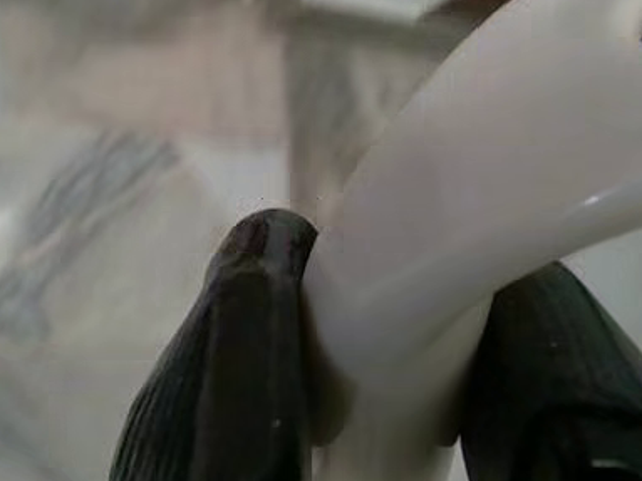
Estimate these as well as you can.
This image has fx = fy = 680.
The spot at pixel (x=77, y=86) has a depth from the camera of 67 centimeters.
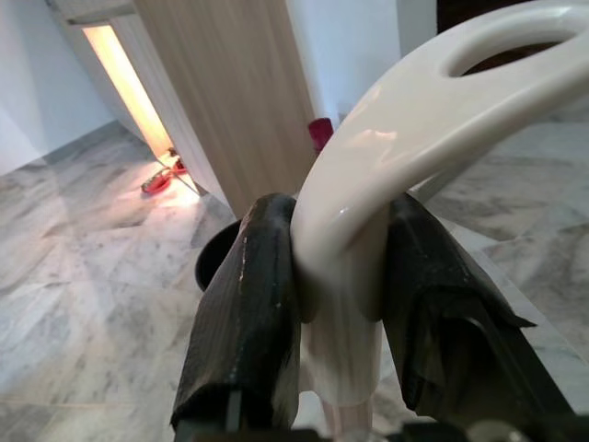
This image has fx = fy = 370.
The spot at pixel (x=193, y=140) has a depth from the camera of 126 centimeters.
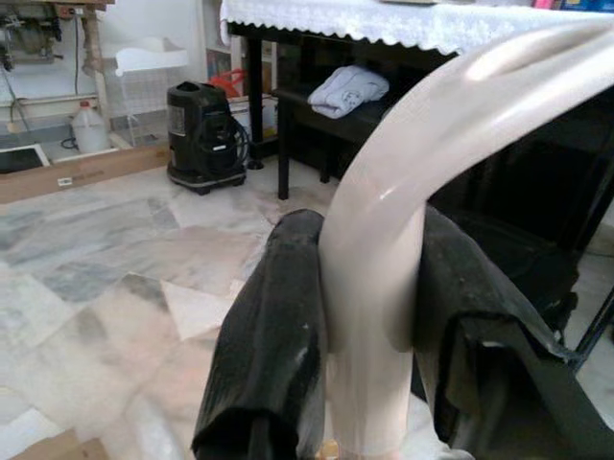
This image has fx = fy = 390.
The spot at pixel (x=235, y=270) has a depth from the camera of 120 centimeters.
